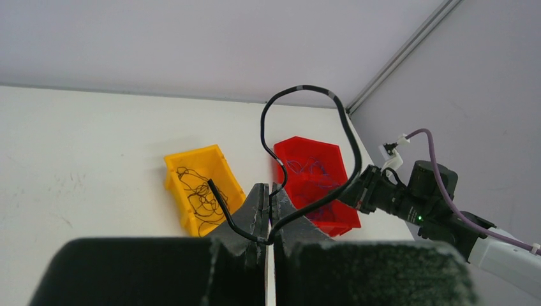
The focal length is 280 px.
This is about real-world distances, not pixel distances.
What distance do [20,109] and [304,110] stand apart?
72.2 centimetres

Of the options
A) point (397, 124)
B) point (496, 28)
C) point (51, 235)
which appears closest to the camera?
point (51, 235)

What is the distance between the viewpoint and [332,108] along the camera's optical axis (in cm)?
100.7

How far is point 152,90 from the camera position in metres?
0.714

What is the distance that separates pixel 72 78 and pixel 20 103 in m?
0.109

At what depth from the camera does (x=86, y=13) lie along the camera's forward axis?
51.5 cm

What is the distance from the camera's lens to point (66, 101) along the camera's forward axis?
600 mm

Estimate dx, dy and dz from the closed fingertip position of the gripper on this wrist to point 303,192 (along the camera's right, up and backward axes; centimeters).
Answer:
(7.6, -7.3, -55.4)

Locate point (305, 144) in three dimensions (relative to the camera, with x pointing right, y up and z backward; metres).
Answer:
(0.085, 0.031, -0.741)

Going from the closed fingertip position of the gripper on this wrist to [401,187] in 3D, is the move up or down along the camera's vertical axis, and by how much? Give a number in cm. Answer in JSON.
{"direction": "down", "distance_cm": 4.3}

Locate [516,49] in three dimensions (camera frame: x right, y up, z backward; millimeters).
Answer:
(593, 261, -668)

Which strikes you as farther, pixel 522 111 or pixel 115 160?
pixel 522 111

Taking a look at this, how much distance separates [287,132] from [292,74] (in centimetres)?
18.0

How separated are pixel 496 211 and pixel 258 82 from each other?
0.719 meters

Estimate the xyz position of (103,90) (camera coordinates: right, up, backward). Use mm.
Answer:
(-412, 159, -661)

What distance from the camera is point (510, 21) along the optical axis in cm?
67.9

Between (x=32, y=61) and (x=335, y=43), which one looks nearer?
(x=32, y=61)

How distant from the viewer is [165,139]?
2.127ft

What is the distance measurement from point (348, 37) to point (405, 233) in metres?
0.591

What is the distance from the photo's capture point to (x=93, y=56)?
1.927 ft

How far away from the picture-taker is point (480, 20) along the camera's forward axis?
732 millimetres

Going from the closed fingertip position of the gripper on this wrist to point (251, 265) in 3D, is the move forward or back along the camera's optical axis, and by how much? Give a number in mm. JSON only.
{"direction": "back", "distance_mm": 102}

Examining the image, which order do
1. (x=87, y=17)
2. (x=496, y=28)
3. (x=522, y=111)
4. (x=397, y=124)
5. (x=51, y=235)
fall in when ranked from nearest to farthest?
(x=51, y=235) < (x=87, y=17) < (x=522, y=111) < (x=496, y=28) < (x=397, y=124)

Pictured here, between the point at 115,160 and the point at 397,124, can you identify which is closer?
the point at 115,160

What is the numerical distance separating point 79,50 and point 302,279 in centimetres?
71.2

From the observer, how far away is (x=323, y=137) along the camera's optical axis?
2.931ft

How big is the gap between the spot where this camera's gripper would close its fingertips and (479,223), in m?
0.442
